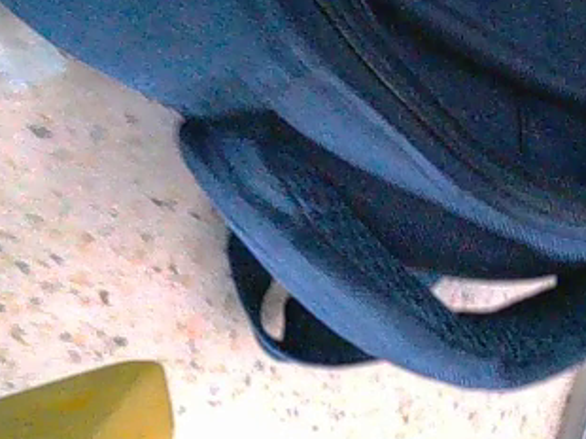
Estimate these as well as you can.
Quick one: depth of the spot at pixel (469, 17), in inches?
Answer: approx. 6 inches
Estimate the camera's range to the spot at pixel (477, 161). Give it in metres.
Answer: approx. 0.13 metres
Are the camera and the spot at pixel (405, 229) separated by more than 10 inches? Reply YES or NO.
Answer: NO
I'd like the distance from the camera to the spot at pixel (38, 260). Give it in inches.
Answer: approx. 7 inches
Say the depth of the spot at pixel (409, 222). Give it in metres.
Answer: approx. 0.16 metres
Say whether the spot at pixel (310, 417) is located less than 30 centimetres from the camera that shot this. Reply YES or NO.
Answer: YES
